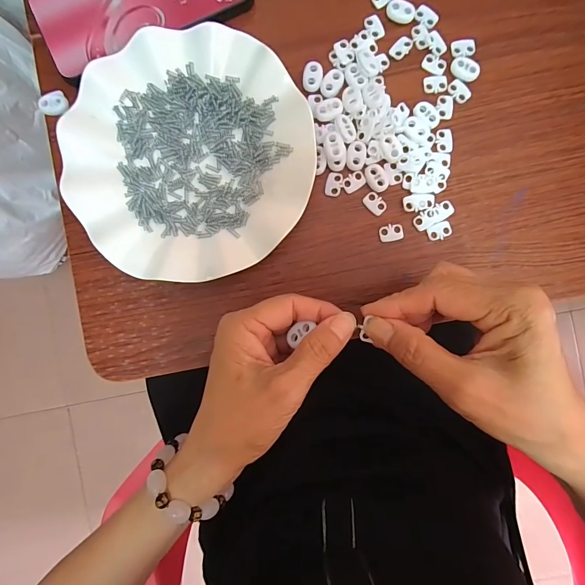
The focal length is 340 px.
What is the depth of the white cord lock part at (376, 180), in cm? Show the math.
Opposite edges: (370, 164), (382, 192)
True size ~ 2.4 cm
Apparent size = sqrt((382 - 370)**2 + (192 - 164)**2) = 30 px
Distance = focal length * true size / apparent size = 340 * 2.4 / 30 = 27.2 cm
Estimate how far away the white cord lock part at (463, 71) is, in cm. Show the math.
Opposite edges: (450, 69), (480, 69)
True size ~ 2.4 cm
Apparent size = 480 - 450 = 30 px
Distance = focal length * true size / apparent size = 340 * 2.4 / 30 = 27.2 cm
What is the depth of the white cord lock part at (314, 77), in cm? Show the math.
Opposite edges: (314, 61), (311, 93)
True size ~ 2.6 cm
Apparent size = sqrt((314 - 311)**2 + (93 - 61)**2) = 32 px
Distance = focal length * true size / apparent size = 340 * 2.6 / 32 = 27.6 cm
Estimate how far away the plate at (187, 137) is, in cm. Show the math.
Opposite edges: (58, 145), (316, 145)
True size ~ 19.8 cm
Apparent size = 316 - 58 = 258 px
Distance = focal length * true size / apparent size = 340 * 19.8 / 258 = 26.1 cm
